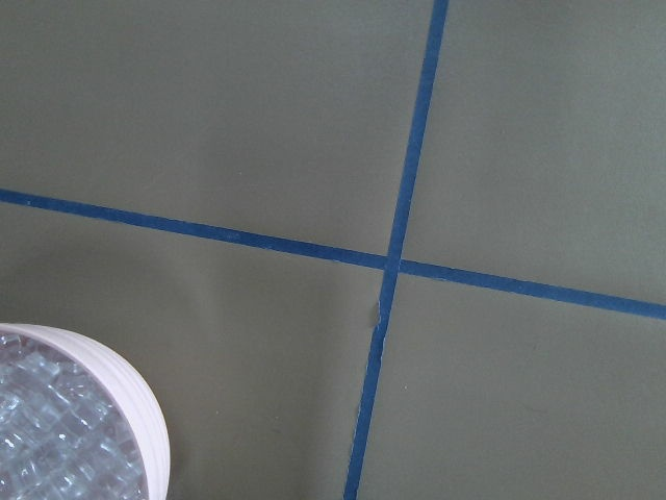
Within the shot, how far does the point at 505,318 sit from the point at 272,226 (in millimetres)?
183

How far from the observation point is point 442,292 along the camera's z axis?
350mm

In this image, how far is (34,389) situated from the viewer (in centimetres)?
31.1

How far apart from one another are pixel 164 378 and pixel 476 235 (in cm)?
25.9

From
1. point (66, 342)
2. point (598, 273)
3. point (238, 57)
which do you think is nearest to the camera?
point (66, 342)

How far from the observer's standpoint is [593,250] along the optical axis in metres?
0.34

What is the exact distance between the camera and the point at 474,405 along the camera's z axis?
1.147ft

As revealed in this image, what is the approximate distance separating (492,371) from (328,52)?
26.1cm

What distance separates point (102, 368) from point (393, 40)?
11.56 inches

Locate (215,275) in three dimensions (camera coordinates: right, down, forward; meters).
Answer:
(-0.090, 0.021, 0.367)

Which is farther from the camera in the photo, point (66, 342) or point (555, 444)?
point (555, 444)

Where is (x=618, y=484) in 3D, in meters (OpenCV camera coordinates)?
(0.202, 0.168, 0.341)

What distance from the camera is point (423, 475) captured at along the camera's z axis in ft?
1.16

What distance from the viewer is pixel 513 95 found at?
0.34 m

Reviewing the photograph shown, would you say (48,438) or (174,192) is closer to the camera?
(48,438)

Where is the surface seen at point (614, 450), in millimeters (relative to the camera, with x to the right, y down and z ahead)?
(199, 143, 340)

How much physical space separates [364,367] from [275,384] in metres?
0.07

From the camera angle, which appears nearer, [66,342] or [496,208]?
[66,342]

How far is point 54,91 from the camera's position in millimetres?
377

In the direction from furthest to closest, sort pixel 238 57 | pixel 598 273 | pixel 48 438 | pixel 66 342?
pixel 238 57
pixel 598 273
pixel 48 438
pixel 66 342

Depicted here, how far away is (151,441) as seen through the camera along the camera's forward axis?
0.955 feet

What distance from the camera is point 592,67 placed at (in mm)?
335

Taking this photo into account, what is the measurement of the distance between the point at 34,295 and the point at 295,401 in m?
0.22
